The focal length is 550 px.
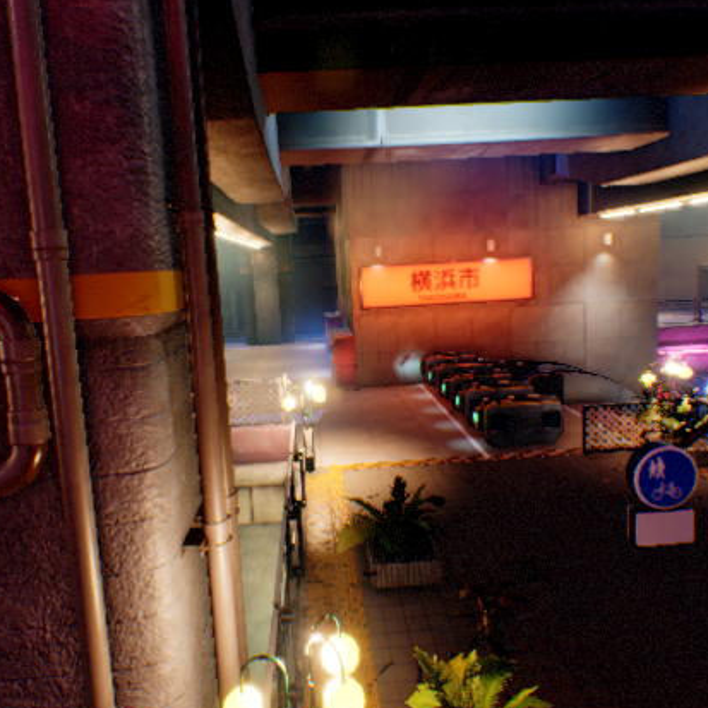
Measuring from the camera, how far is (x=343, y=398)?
2016cm

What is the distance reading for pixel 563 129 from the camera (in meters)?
13.4

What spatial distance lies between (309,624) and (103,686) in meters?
4.06

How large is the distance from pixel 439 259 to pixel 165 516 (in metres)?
18.3

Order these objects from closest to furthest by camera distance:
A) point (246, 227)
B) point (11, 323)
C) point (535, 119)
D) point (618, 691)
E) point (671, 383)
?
1. point (11, 323)
2. point (618, 691)
3. point (535, 119)
4. point (246, 227)
5. point (671, 383)

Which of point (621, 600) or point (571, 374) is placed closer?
point (621, 600)

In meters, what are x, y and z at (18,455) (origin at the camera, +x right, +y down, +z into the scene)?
(-2.32, 0.69, 3.76)

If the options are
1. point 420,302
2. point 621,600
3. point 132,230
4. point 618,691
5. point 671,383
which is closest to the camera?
point 132,230

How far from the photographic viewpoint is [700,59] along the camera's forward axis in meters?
8.19

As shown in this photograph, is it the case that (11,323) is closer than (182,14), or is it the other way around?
(11,323)

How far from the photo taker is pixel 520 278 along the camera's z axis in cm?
2151

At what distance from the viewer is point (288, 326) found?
35.0 meters

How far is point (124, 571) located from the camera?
14.1 feet

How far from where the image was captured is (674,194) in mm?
15700

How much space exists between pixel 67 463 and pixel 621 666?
21.7 ft

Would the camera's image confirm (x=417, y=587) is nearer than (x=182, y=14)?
No

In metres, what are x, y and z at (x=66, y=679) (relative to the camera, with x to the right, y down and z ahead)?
(-2.26, 2.53, 4.39)

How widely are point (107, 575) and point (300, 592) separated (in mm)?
4747

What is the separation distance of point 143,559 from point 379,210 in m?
18.2

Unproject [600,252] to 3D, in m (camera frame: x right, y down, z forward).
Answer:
(9.71, -4.08, 21.79)

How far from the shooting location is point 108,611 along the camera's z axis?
4325 millimetres

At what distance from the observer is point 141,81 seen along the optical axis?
3828 mm

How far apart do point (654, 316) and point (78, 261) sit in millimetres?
23272
